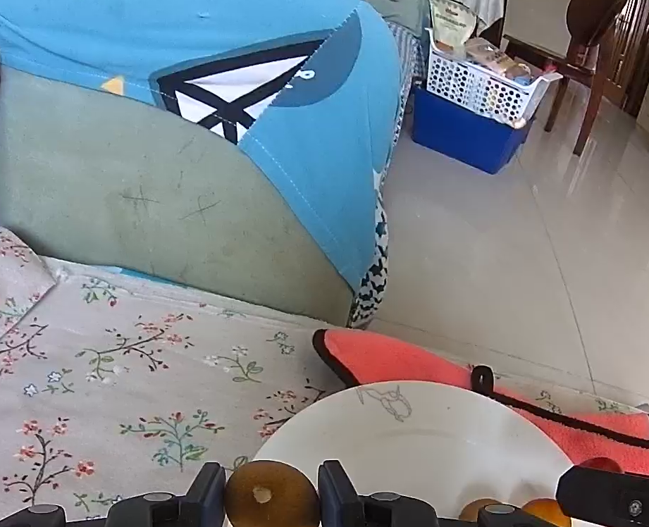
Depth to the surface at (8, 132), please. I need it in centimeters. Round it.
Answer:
36cm
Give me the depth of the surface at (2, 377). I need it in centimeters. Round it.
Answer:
29cm
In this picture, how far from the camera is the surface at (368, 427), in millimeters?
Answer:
285mm
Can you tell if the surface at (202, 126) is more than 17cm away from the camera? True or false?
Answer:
True
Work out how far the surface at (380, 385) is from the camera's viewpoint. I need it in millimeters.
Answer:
303mm
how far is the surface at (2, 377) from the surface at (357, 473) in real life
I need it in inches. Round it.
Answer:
9in
